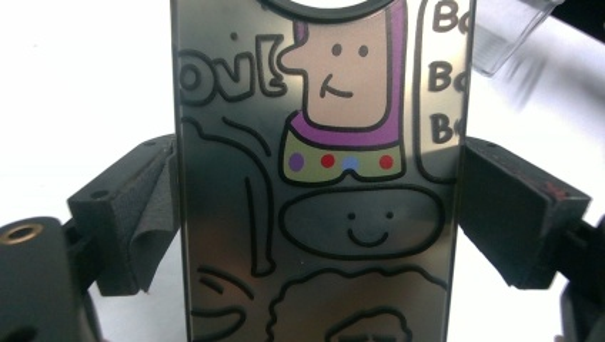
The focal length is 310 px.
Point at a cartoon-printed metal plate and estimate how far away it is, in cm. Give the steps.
Location: (321, 100)
Opposite edges: (180, 171), (455, 171)
Apparent size = 455 - 180 = 275 px
True size ≈ 7.1 cm
Depth = focal length * true size / apparent size = 310 * 7.1 / 275 = 8.0 cm
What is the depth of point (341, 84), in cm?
7.6
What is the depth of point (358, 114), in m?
0.077
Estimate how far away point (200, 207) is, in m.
0.078
